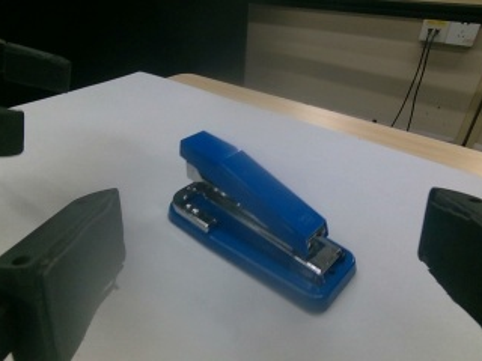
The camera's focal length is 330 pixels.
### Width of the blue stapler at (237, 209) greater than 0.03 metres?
yes

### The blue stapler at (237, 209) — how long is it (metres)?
0.130 metres end to end.

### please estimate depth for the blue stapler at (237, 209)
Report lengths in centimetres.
Estimated at 21.6 centimetres.

